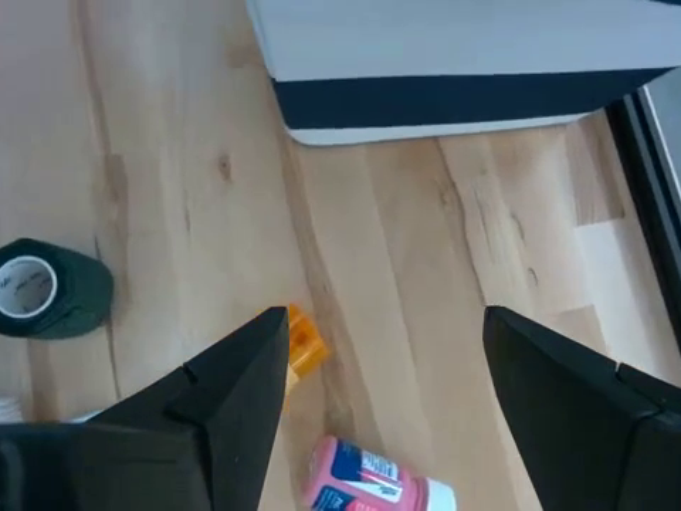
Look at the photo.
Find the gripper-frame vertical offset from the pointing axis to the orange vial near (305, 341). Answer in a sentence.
The TCP, moving up or down in the tool frame to center on the orange vial near (305, 341), needs to go 3.3 in down.
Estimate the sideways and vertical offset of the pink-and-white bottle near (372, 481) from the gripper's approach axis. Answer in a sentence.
The gripper should go 0.1 in to the left and 5.5 in down.
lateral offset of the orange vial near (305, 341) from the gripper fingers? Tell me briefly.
Around 1.5 in to the left.
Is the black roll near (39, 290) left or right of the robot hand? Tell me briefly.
The black roll near (39, 290)? left.
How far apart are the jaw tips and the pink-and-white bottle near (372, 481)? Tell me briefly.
Looks like 6.4 in.
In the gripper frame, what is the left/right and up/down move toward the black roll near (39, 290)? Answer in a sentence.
The sideways and vertical offset from the gripper's axis to the black roll near (39, 290) is 6.8 in to the left and 1.7 in down.
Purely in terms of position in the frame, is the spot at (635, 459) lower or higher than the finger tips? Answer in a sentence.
The spot at (635, 459) is lower in the frame.
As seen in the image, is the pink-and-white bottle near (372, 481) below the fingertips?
Yes.
